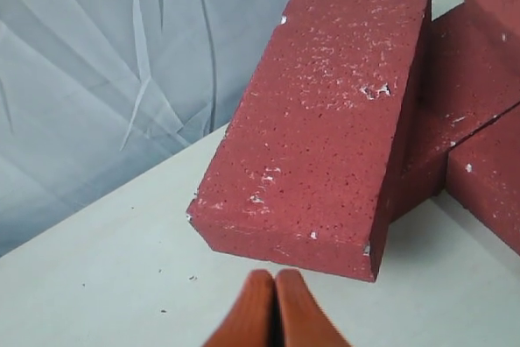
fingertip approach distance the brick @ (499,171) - 6.9 inches
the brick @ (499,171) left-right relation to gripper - right
